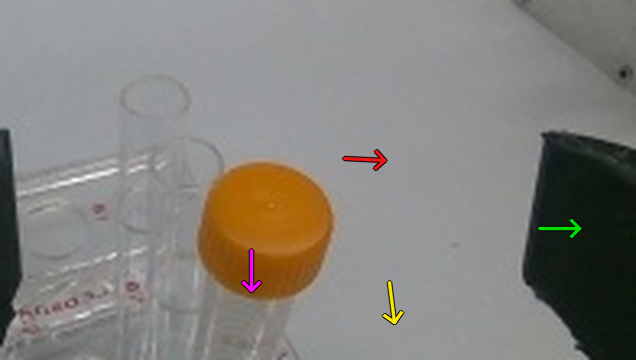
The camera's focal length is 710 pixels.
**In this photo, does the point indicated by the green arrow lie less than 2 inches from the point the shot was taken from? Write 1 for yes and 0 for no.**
0

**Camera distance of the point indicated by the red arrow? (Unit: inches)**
Estimated at 12.1 inches.

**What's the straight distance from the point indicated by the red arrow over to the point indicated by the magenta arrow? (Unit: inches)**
My estimate is 7.9 inches.

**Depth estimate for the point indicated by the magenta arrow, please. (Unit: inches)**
Close to 4.4 inches.

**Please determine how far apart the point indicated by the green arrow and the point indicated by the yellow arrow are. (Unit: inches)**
About 6.3 inches apart.

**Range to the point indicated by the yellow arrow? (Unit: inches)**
It's roughly 9.9 inches from the lens.

